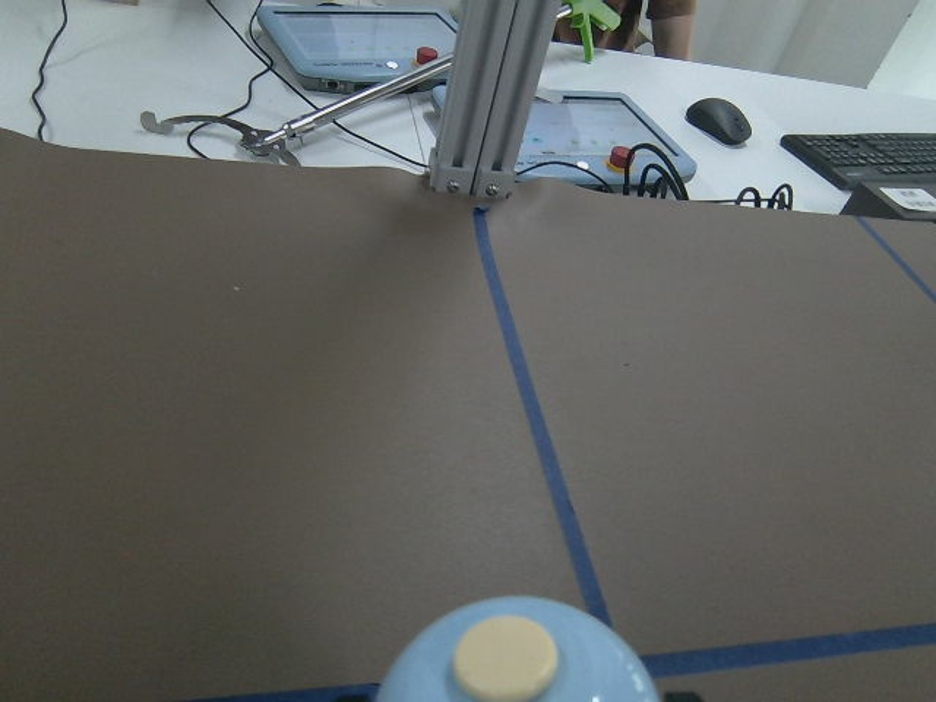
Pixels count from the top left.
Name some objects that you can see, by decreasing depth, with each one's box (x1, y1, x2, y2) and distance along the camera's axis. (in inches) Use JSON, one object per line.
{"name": "black computer mouse", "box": [686, 98, 752, 145], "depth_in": 38.8}
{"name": "black keyboard", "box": [781, 133, 936, 189], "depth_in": 38.5}

